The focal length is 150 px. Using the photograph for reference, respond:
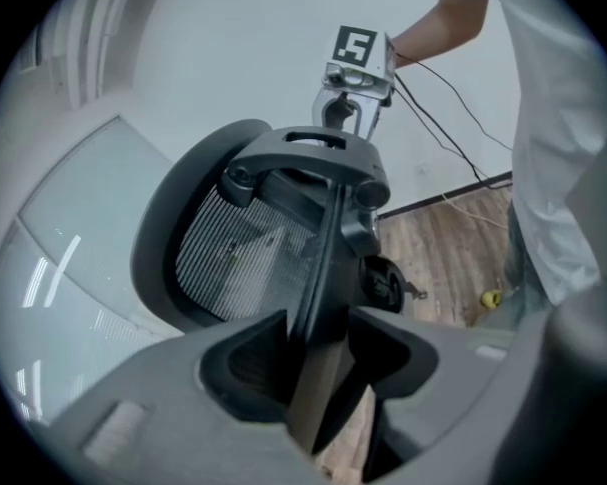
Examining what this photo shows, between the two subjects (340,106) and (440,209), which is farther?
(440,209)

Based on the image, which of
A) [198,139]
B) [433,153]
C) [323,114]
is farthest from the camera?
[198,139]

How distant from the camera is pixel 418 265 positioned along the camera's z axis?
2.792 feet

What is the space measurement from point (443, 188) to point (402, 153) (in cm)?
44.9

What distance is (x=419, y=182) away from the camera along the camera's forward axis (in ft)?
2.872

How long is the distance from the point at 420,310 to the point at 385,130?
110.0 cm

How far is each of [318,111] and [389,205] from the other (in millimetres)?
1150

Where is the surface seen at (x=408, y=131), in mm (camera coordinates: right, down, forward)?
(617, -659, 651)

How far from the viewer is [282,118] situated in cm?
79.0

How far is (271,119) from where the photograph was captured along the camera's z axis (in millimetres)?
806

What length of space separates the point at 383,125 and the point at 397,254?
85.8 cm

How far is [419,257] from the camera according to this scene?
871 mm

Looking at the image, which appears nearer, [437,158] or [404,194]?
[437,158]

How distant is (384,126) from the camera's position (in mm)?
680

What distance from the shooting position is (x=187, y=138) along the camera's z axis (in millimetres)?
976

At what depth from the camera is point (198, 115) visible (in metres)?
0.811

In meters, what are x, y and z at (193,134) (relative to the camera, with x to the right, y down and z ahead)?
(-0.939, -0.897, 0.948)
